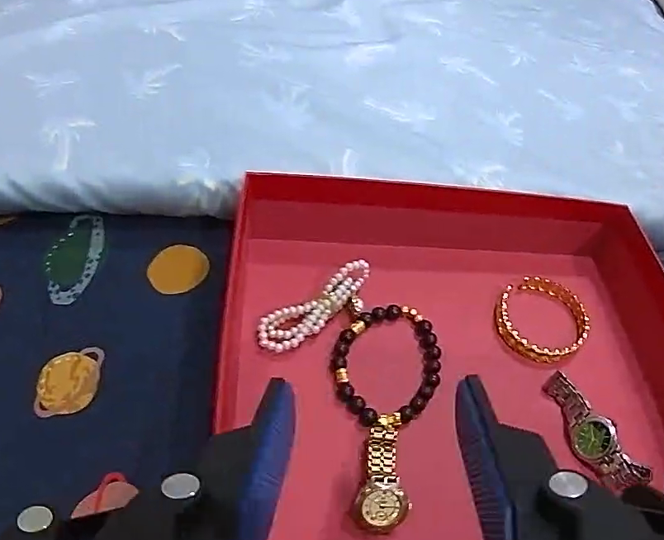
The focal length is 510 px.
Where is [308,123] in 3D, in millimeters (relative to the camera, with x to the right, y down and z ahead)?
(-16, -94, 318)

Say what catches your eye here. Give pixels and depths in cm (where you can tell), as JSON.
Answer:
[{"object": "gold bangle", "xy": [542, 319]}, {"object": "dark bead bracelet", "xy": [389, 360]}, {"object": "pearl strand", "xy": [310, 306]}, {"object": "silver watch", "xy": [595, 438], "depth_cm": 21.9}, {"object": "gold watch", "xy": [381, 492], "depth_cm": 19.5}]

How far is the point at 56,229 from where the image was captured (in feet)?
0.946

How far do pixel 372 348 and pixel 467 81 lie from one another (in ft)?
0.828

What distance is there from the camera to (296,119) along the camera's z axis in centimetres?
31.9

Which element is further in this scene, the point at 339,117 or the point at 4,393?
the point at 339,117

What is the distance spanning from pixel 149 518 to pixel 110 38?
0.403 m

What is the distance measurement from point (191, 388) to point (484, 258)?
0.188 metres

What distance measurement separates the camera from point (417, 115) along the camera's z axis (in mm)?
342

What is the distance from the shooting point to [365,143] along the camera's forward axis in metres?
0.312

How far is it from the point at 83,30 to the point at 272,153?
0.790ft

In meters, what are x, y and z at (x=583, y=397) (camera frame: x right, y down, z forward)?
(0.130, 0.068, 0.236)

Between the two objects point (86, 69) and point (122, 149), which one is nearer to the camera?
point (122, 149)

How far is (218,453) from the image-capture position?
9.2cm

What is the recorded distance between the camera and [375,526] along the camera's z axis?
0.189 meters

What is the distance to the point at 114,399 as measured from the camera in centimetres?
22.3

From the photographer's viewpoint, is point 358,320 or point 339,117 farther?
point 339,117

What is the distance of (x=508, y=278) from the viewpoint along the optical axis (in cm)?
29.8
